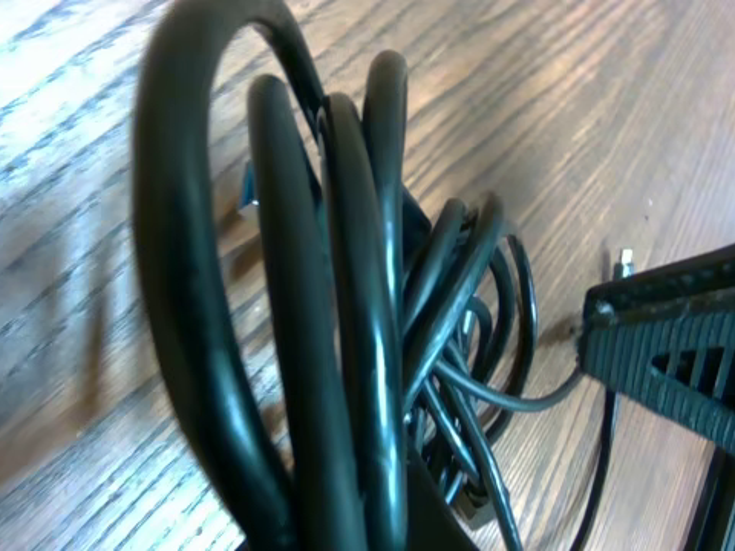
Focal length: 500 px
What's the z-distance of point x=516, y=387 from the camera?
Looks like 0.188 metres.
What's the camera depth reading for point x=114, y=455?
Close to 0.104 metres.
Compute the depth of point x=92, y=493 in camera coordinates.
Point x=92, y=493 sits about 0.102 metres away.
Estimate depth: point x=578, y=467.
I'd estimate 0.234 metres.
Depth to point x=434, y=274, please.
Maybe 0.098 metres.
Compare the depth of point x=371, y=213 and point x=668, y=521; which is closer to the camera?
Going with point x=371, y=213.
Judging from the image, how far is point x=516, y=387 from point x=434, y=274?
Roughly 0.109 metres.
